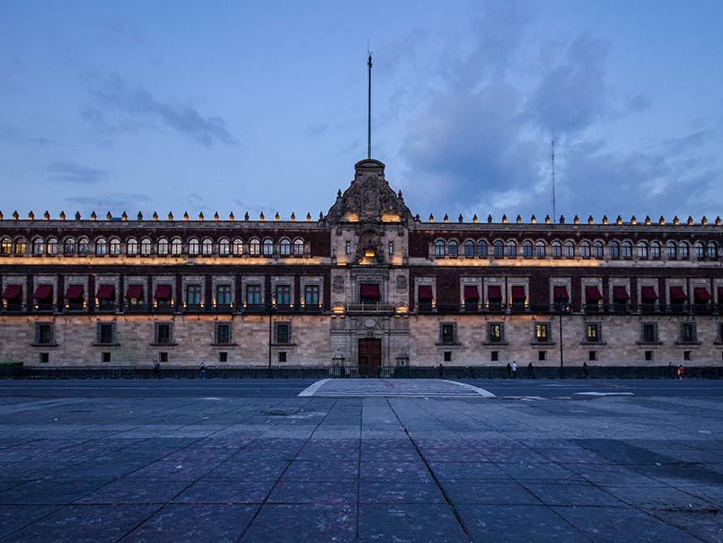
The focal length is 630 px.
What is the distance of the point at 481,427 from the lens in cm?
1540

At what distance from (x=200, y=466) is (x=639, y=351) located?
5287cm

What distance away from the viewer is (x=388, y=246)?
55.7 metres

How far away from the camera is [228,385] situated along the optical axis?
1467 inches

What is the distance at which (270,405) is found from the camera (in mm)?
21807

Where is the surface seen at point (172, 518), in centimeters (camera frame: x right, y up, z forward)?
(-210, -275, 700)

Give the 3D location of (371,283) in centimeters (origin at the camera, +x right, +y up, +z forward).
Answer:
(88, -108, 5543)

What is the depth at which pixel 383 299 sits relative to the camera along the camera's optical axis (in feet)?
181

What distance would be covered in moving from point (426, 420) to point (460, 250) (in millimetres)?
40432

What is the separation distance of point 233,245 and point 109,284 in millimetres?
11096

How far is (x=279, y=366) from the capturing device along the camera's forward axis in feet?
177

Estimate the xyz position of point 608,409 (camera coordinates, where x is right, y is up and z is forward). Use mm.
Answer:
(8154, -4552, 20608)

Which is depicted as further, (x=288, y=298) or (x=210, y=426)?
(x=288, y=298)

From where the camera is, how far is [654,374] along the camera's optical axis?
167 ft

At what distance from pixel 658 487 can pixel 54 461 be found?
9516 mm

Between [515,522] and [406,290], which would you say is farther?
[406,290]

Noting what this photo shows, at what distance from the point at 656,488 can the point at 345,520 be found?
4.56m

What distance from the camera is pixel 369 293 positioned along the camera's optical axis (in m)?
55.0

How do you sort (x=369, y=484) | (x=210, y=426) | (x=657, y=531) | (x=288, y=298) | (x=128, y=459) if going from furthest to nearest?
1. (x=288, y=298)
2. (x=210, y=426)
3. (x=128, y=459)
4. (x=369, y=484)
5. (x=657, y=531)

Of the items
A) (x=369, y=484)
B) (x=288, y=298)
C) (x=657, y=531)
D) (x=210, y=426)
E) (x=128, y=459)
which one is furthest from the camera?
(x=288, y=298)

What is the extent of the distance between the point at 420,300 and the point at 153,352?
77.3ft

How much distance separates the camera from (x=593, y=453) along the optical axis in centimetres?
1149

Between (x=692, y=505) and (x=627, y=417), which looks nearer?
(x=692, y=505)
